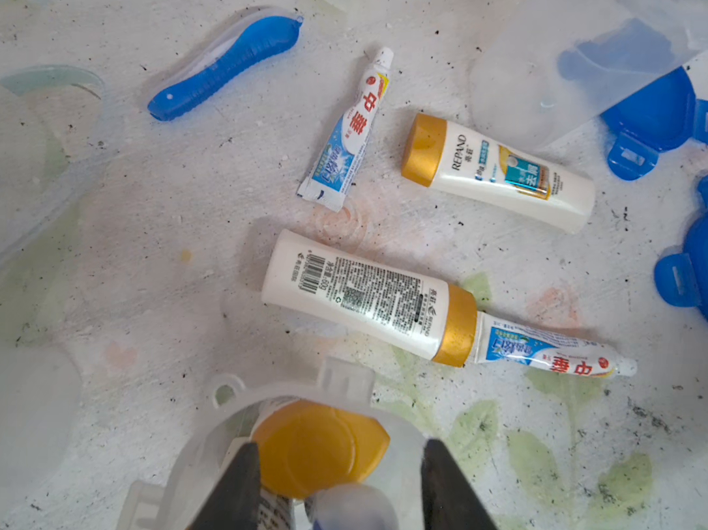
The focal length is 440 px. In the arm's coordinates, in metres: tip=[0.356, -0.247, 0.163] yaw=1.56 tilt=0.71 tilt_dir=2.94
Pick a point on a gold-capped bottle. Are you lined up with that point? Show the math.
Gold-capped bottle: pixel (311, 453)
Spot straight below the gripper: (328, 434)
Gap right in the picture: about -0.005 m
Gap up in the picture: about -0.005 m
Picture right, in the arm's axes = (cos(yaw), sin(yaw)) = (cos(1.56), sin(1.56)) = (0.011, 1.000)
Picture up, in the arm's axes = (-sin(yaw), cos(yaw)) = (-1.000, 0.011)
Move = gap right * picture right + gap up * picture up = -0.005 * (0.011, 1.000) + (-0.005) * (-1.000, 0.011) = (0.005, -0.005) m
New position = tip + move = (0.356, -0.247) + (0.005, -0.005) = (0.361, -0.252) m
Distance to move = sqrt(0.005^2 + (-0.005)^2) = 0.007 m
Lined up (within 0.02 m)? 0.007 < 0.02, so yes
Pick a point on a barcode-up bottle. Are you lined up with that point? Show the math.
Barcode-up bottle: pixel (364, 293)
Spot straight below the gripper: (328, 434)
Gap right in the picture: about 0.030 m
Gap up in the picture: about 0.044 m
Picture right, in the arm's axes = (cos(yaw), sin(yaw)) = (cos(1.56), sin(1.56)) = (0.011, 1.000)
Picture up, in the arm's axes = (-sin(yaw), cos(yaw)) = (-1.000, 0.011)
Move = gap right * picture right + gap up * picture up = 0.030 * (0.011, 1.000) + 0.044 * (-1.000, 0.011) = (-0.044, 0.030) m
New position = tip + move = (0.356, -0.247) + (-0.044, 0.030) = (0.312, -0.217) m
Distance to move = sqrt((-0.044)^2 + 0.030^2) = 0.053 m
Lined up (within 0.02 m)? 0.053 >= 0.02, so no
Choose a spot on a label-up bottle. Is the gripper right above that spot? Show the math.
Label-up bottle: pixel (499, 174)
Spot straight below the gripper: (328, 434)
Gap right in the picture: about 0.112 m
Gap up in the picture: about 0.110 m
Picture right, in the arm's axes = (cos(yaw), sin(yaw)) = (cos(1.56), sin(1.56)) = (0.011, 1.000)
Picture up, in the arm's axes = (-sin(yaw), cos(yaw)) = (-1.000, 0.011)
Move = gap right * picture right + gap up * picture up = 0.112 * (0.011, 1.000) + 0.110 * (-1.000, 0.011) = (-0.109, 0.113) m
New position = tip + move = (0.356, -0.247) + (-0.109, 0.113) = (0.247, -0.134) m
Distance to move = sqrt((-0.109)^2 + 0.113^2) = 0.157 m
Lined up (within 0.02 m)? 0.157 >= 0.02, so no
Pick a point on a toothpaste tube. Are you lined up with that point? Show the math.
Toothpaste tube: pixel (553, 355)
Spot straight below the gripper: (328, 434)
Gap right in the picture: about 0.140 m
Gap up in the picture: about 0.013 m
Picture right, in the arm's axes = (cos(yaw), sin(yaw)) = (cos(1.56), sin(1.56)) = (0.011, 1.000)
Picture up, in the arm's axes = (-sin(yaw), cos(yaw)) = (-1.000, 0.011)
Move = gap right * picture right + gap up * picture up = 0.140 * (0.011, 1.000) + 0.013 * (-1.000, 0.011) = (-0.011, 0.140) m
New position = tip + move = (0.356, -0.247) + (-0.011, 0.140) = (0.345, -0.107) m
Distance to move = sqrt((-0.011)^2 + 0.140^2) = 0.140 m
Lined up (within 0.02 m)? 0.140 >= 0.02, so no
